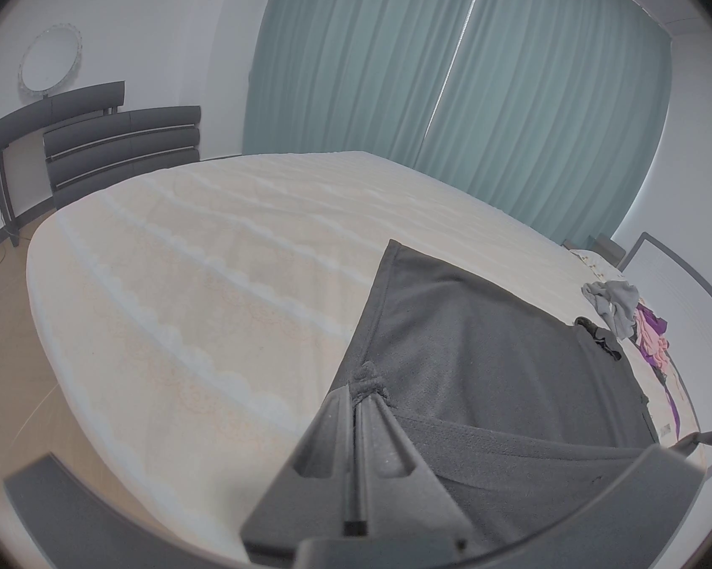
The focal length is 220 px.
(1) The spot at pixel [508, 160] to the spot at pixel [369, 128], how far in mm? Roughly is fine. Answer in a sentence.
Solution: The 3D distance between the spot at pixel [508, 160] and the spot at pixel [369, 128] comes to 1007 millimeters.
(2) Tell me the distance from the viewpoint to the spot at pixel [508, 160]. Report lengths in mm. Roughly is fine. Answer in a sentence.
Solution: The camera sees the spot at pixel [508, 160] at a depth of 1171 millimeters.
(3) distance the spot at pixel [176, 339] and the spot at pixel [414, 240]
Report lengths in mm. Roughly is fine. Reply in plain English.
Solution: Straight-line distance, the spot at pixel [176, 339] to the spot at pixel [414, 240]: 327 millimeters.
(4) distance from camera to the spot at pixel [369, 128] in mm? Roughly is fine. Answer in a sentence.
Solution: The range from the camera to the spot at pixel [369, 128] is 1389 millimeters.
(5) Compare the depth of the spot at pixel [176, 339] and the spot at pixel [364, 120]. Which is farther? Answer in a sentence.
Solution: Given the spot at pixel [176, 339] and the spot at pixel [364, 120], the farther one from the lens is the spot at pixel [364, 120].
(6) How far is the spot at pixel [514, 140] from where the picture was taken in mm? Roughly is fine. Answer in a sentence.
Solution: The distance between the camera and the spot at pixel [514, 140] comes out to 1085 millimeters.
